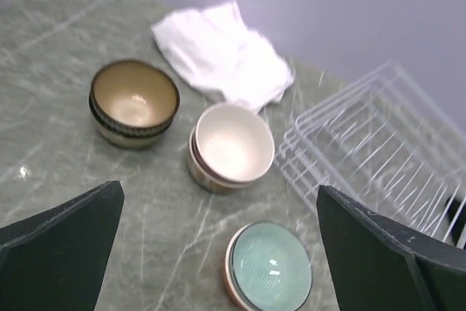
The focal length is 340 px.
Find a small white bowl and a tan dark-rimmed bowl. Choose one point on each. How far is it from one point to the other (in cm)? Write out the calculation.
Small white bowl: at (235, 141), depth ≈ 51.7 cm
Tan dark-rimmed bowl: at (133, 96), depth ≈ 48.9 cm
Gap in the image plane ≈ 15.9 cm
Depth gap = 51.7 - 48.9 = 2.8 cm
Distance = √(gap in the image plane² + depth gap²) = √(15.9² + 2.8²) = 16.1 cm
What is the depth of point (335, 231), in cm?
12.4
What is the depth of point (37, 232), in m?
0.089
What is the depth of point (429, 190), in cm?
75.8
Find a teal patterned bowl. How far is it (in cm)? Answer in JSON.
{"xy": [267, 266], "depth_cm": 43.9}
